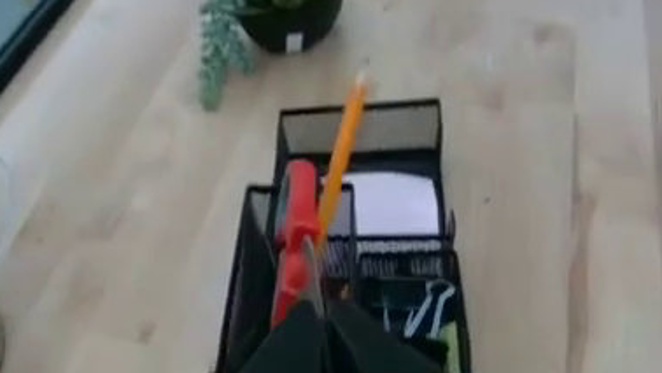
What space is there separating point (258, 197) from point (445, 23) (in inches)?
11.50

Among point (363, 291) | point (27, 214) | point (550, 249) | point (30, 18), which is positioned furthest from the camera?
point (30, 18)

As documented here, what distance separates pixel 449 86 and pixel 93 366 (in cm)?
32.1

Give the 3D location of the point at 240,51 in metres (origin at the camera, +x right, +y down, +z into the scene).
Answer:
(-0.076, -0.112, 0.474)

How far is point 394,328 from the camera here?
31.7 centimetres

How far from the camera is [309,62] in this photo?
1.587 ft

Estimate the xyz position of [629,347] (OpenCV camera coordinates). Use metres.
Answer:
(0.155, 0.085, 0.312)

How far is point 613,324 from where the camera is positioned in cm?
32.1

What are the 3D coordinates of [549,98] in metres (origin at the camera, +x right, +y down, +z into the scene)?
(0.153, -0.062, 0.429)

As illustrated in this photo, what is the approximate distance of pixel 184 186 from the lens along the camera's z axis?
1.351 feet

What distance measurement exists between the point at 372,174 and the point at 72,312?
0.724ft

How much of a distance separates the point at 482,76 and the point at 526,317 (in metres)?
0.199

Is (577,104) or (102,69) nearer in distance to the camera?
(577,104)

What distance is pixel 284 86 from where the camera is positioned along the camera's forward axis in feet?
1.533

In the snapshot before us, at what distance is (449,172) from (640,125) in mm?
130

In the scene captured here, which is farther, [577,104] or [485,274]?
[577,104]

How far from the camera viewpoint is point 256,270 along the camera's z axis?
253 millimetres

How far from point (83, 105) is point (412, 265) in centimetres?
32.8

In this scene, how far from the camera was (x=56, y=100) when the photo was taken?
0.490m

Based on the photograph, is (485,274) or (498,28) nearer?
(485,274)

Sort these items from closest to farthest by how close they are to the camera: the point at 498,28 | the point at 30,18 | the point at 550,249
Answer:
the point at 550,249
the point at 498,28
the point at 30,18

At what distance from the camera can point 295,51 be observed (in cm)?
48.3

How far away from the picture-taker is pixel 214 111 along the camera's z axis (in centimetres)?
45.9
